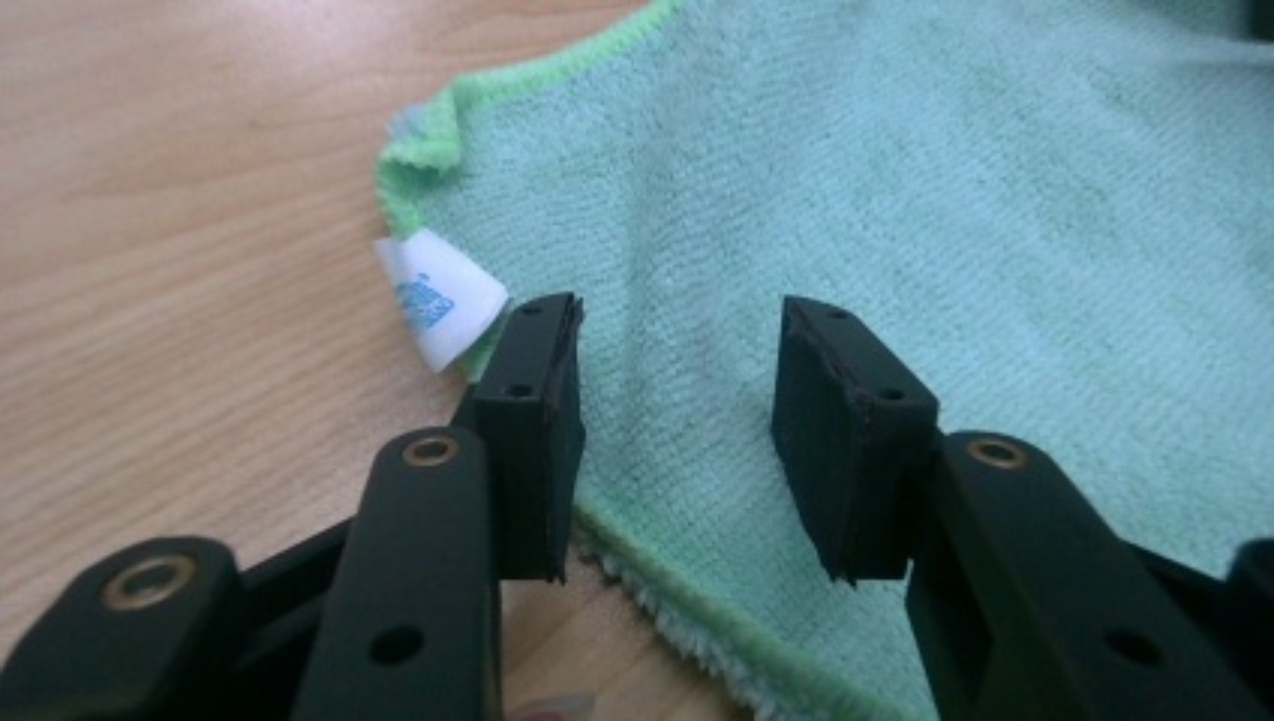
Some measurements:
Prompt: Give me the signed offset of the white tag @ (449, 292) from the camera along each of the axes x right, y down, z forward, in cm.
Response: (-2.8, -1.0, 9.8)

